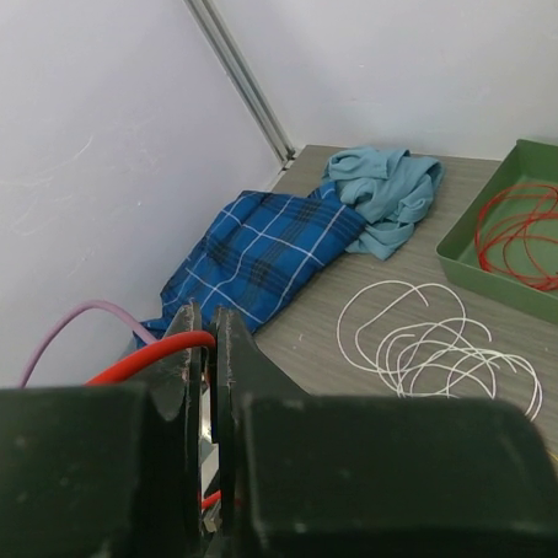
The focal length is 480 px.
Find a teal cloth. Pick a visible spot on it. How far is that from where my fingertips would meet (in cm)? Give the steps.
Where the fingertips would meet: at (213, 320), depth ≈ 14.9 cm
Teal cloth: at (389, 186), depth ≈ 68.6 cm
Ahead = object depth − fingertip depth = 68.6 − 14.9 = 53.7 cm
Right of the fingertips ≈ 24.0 cm
Down from the fingertips ≈ -12.7 cm
Total distance = √(ahead² + right² + down²) = √(53.7² + 24.0² + (-12.7)²) = 60.2 cm
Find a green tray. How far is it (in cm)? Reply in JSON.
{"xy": [534, 161], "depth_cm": 62.1}
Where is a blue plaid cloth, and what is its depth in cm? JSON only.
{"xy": [268, 241], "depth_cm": 74.4}
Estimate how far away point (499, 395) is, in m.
0.510
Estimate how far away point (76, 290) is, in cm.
79.0
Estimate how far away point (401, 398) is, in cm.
3.4
